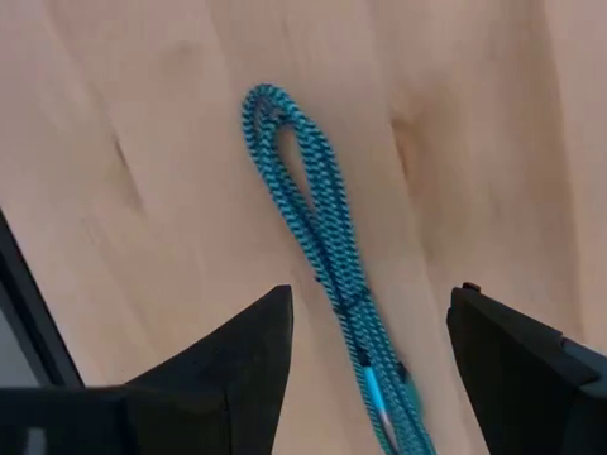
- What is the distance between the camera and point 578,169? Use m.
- Point 578,169 sits about 0.128 m away.
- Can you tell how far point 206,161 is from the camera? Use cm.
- I'd say 14.8 cm.
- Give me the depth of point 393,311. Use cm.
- 15.2 cm.
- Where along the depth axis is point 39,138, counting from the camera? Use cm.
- I'd estimate 15.5 cm.
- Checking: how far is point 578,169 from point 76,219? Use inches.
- roughly 7.1 in
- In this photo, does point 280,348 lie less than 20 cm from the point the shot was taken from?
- Yes.
